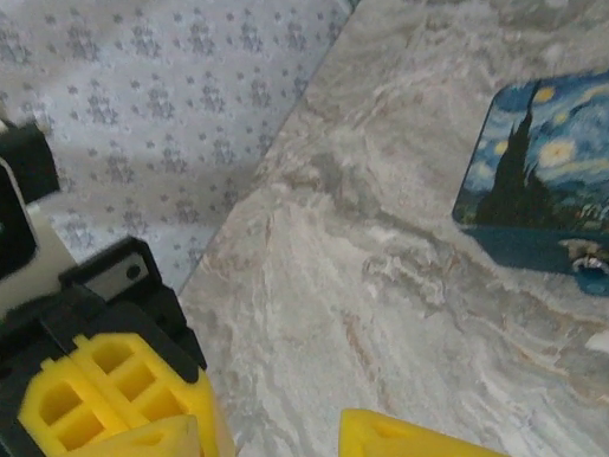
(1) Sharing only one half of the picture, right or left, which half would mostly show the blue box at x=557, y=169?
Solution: right
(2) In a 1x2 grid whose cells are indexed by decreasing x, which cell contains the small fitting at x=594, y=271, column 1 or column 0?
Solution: column 0
